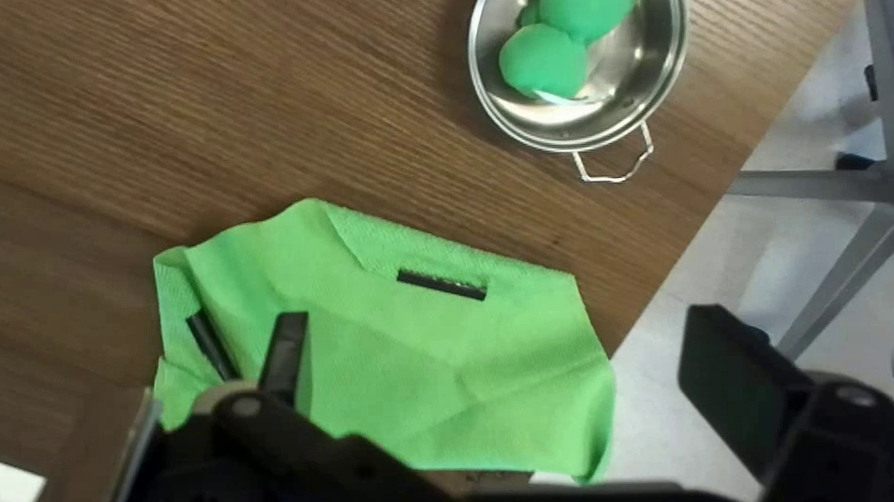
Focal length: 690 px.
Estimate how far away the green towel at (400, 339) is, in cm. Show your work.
Real size ≈ 26.4 cm
Endpoints: (158, 301), (614, 373)
Size in pixels = √((614 - 158)² + (373 - 301)²) = 462 px
Depth = focal length × real size / size in pixels = 690 × 26.4 / 462 = 39.4 cm
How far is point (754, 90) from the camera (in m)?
0.365
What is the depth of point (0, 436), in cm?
39.9
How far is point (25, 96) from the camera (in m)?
0.341
